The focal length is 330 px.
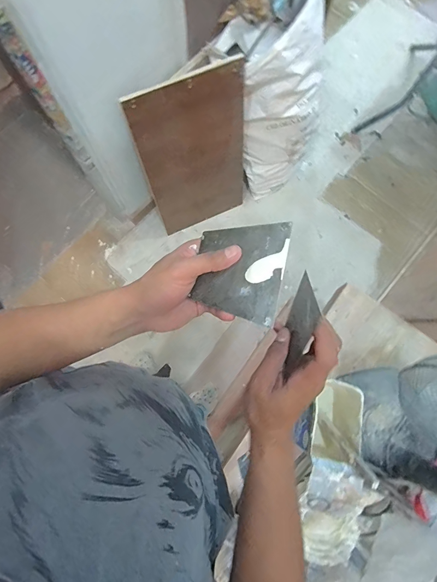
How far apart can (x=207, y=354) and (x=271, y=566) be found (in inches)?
43.32

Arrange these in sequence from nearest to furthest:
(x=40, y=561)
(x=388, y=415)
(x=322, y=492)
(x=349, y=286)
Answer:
(x=40, y=561) → (x=322, y=492) → (x=388, y=415) → (x=349, y=286)

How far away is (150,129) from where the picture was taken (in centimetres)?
106.0

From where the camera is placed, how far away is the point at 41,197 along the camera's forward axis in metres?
1.666

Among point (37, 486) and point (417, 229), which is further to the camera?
point (417, 229)

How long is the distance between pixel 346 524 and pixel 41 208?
68.54 inches

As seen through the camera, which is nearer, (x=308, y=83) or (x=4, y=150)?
(x=308, y=83)

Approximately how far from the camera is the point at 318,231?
159.8 centimetres

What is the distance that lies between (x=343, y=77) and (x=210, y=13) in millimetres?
1045

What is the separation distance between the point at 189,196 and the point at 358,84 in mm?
1205

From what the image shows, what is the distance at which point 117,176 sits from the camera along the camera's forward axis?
1.236 m

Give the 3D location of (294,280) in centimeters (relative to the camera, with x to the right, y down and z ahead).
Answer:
(35.1, -4.9, 152.7)

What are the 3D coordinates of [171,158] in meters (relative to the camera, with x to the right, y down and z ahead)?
(-0.168, -0.476, 1.190)

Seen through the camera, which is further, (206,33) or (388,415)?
(206,33)

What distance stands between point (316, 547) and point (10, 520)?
0.783 m

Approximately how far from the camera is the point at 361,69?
1802 millimetres

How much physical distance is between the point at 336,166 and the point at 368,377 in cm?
115.8

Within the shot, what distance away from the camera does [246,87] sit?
3.711ft

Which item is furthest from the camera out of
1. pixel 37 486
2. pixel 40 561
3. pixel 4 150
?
pixel 4 150

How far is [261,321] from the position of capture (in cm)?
32.2

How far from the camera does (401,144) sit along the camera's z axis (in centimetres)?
166.6

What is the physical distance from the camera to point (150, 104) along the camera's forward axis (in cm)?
99.2

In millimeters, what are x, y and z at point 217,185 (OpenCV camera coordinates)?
(-6, -433, 1356)
